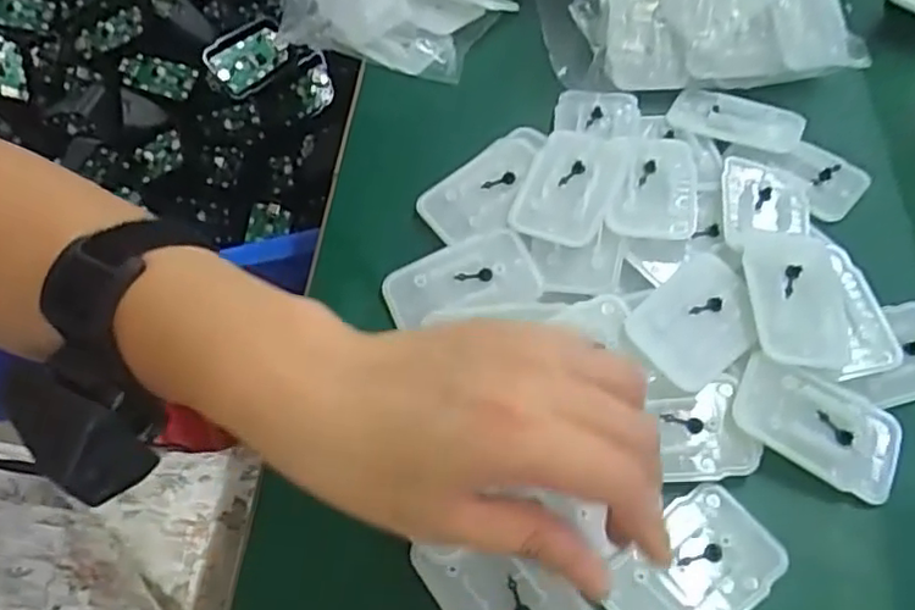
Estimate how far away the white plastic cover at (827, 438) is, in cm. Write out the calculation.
Endpoints: (737, 389), (897, 466)
Actual size: about 7.2 cm
Size in pixels = sqrt((897 - 737)^2 + (466 - 389)^2) = 178 px
Focal length: about 730 px
Distance = focal length * actual size / size in pixels = 730 * 7.2 / 178 = 29.5 cm
